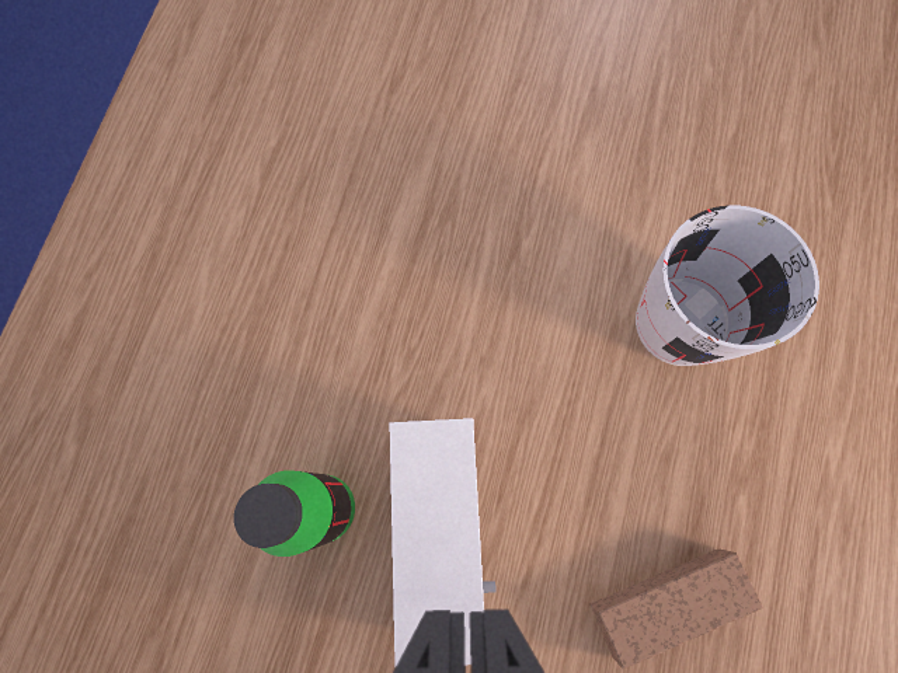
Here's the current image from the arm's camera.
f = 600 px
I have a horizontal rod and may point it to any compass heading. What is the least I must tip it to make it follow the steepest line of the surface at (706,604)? 0 degrees
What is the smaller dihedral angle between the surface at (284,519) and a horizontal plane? 0 degrees
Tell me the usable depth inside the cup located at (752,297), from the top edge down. 94 mm
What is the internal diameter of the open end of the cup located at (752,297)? 80 mm
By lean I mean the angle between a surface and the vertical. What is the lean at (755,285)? 7 degrees
